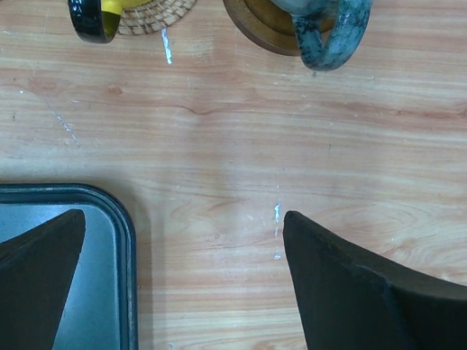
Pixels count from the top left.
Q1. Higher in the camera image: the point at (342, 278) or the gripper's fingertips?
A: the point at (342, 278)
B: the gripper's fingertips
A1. B: the gripper's fingertips

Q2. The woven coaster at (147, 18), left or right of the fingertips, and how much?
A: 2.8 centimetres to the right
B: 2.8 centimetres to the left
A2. B: 2.8 centimetres to the left

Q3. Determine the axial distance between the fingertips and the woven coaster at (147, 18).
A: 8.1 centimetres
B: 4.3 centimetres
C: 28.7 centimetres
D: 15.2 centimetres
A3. D: 15.2 centimetres

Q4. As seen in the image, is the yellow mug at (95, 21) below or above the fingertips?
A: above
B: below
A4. A: above

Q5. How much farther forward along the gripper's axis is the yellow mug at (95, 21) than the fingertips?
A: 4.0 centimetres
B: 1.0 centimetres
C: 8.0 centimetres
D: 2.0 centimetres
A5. C: 8.0 centimetres

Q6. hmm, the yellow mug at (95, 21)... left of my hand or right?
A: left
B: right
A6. A: left

